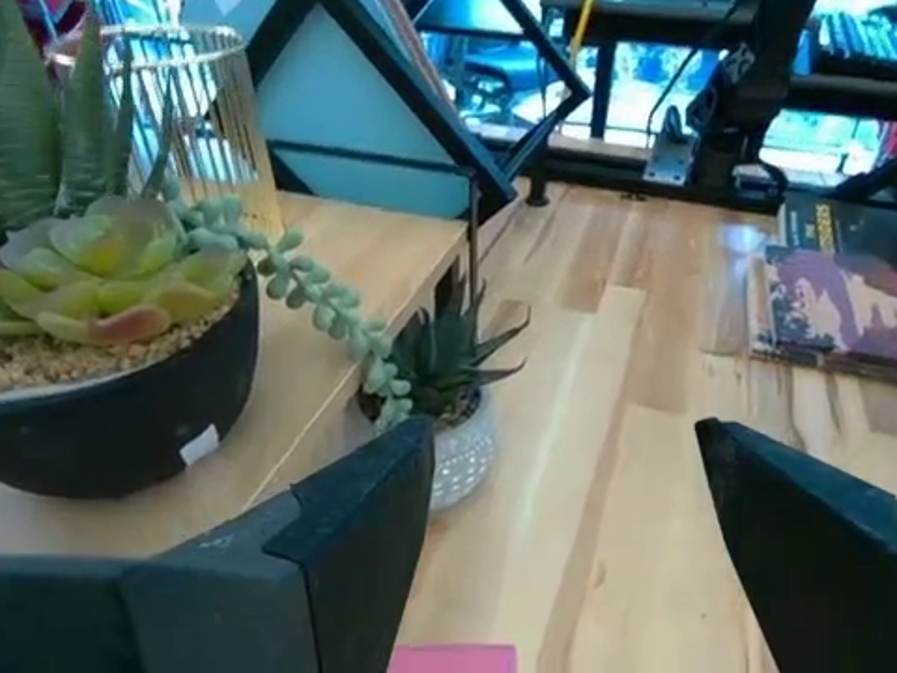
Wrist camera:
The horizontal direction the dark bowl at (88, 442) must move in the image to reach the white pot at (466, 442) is right.
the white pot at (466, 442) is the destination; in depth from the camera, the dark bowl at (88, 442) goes farther
